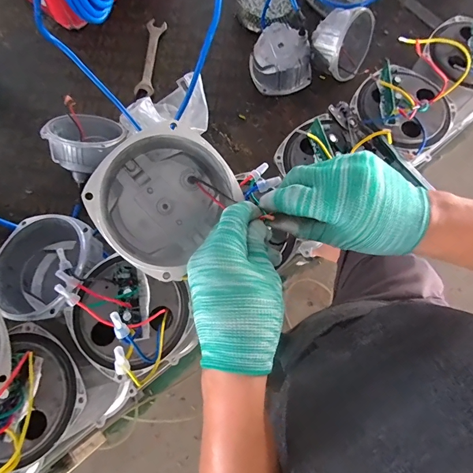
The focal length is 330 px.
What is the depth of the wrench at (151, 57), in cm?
75.7
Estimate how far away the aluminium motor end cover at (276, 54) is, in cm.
72.1
